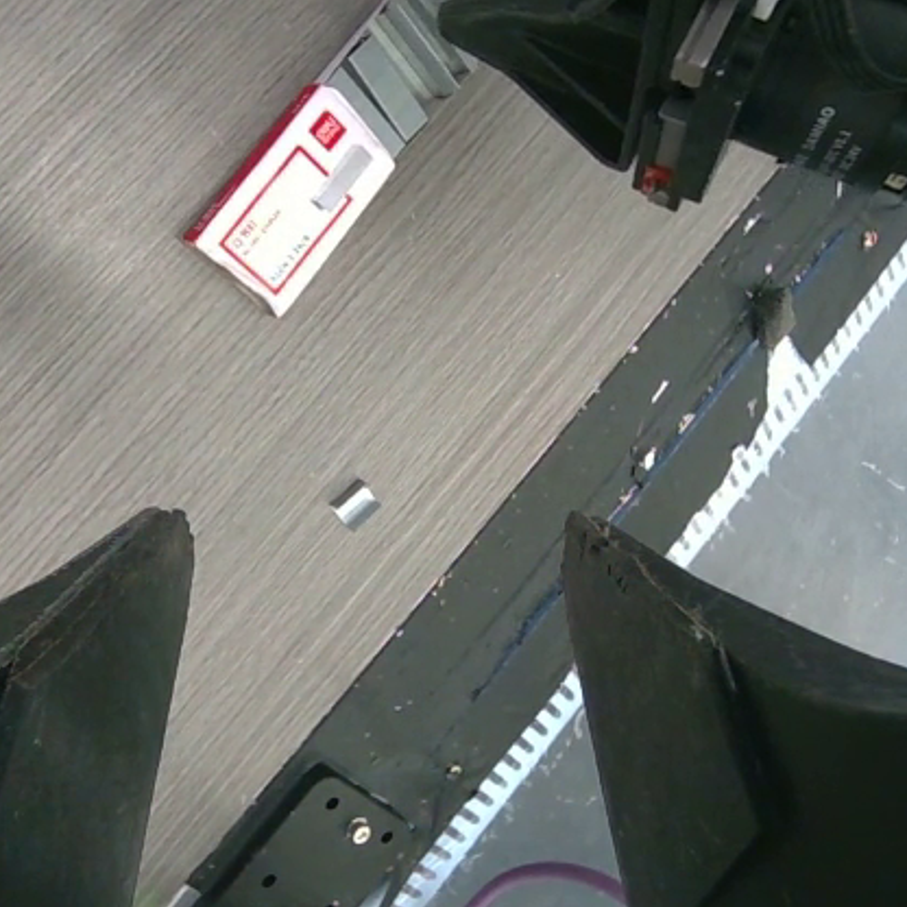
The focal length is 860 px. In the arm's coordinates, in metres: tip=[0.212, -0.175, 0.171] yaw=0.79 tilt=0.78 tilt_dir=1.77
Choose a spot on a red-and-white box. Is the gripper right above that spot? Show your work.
Red-and-white box: at (319, 166)
Spot straight below the gripper: (145, 372)
Error right in the image ≈ 0.058 m
Error up in the image ≈ 0.066 m
Image right, in the arm's axes = (cos(yaw), sin(yaw)) = (cos(0.79), sin(0.79)) = (0.704, 0.710)
Image up, in the arm's axes = (-sin(yaw), cos(yaw)) = (-0.710, 0.704)
Move = error right * image right + error up * image up = 0.058 * (0.704, 0.710) + 0.066 * (-0.710, 0.704) = (-0.006, 0.088) m
Target = tip + move = (0.212, -0.175) + (-0.006, 0.088) = (0.206, -0.087) m
Distance to move = sqrt((-0.006)^2 + 0.088^2) = 0.088 m
Lined up (within 0.02 m)? 0.088 >= 0.02, so no
